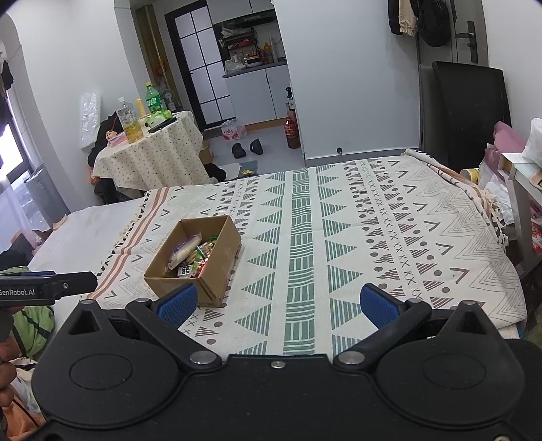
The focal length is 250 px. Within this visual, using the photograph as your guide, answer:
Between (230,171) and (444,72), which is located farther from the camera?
(230,171)

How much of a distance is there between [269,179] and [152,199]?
0.505 m

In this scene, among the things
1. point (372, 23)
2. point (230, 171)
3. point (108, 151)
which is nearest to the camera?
point (108, 151)

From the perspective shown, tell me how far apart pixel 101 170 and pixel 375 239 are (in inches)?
49.16

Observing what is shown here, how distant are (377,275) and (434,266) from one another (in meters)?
0.125

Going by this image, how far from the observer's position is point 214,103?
3.209 meters

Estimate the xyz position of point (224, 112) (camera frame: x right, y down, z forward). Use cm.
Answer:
(-75.1, -155.1, 328.6)

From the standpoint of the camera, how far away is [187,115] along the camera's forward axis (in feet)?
3.885

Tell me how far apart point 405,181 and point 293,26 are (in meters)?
1.292

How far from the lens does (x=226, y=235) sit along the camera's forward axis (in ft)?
1.808

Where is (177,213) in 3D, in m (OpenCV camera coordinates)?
(-0.365, -0.033, 0.872)

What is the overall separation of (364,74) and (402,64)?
0.981 ft

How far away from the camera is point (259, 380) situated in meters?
0.049

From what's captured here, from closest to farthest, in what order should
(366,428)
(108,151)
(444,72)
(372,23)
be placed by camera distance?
(366,428) < (444,72) < (108,151) < (372,23)

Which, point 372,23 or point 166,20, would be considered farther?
point 166,20

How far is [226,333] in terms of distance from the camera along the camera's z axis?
1.444 feet

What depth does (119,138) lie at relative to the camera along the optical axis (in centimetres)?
111.1

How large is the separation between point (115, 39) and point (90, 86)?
437 mm

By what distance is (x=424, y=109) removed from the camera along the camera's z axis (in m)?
0.740

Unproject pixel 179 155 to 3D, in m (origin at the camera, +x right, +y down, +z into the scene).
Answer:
(-0.472, -0.322, 1.120)

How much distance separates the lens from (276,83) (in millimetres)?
2563

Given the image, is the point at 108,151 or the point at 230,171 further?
the point at 230,171

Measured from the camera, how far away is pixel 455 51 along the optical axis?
2.712ft
